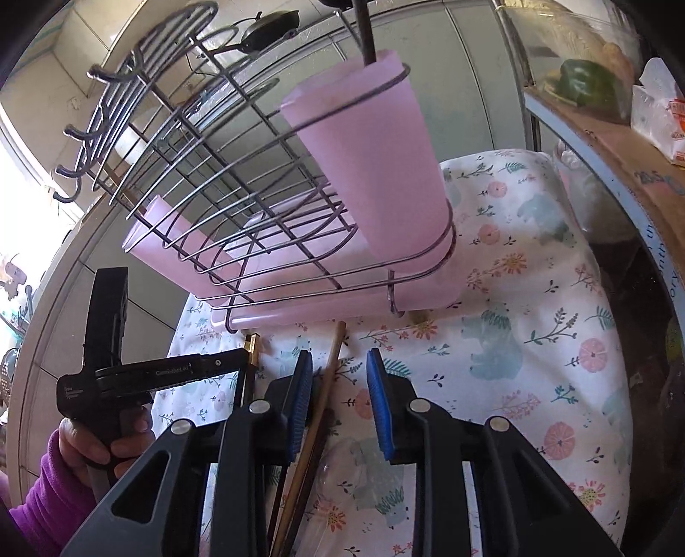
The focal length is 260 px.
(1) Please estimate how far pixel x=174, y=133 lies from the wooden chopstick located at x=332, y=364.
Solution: ~1234 mm
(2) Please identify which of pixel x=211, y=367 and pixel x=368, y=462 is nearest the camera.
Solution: Pixel x=368, y=462
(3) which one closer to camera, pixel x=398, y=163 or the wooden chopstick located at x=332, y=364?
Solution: Pixel x=398, y=163
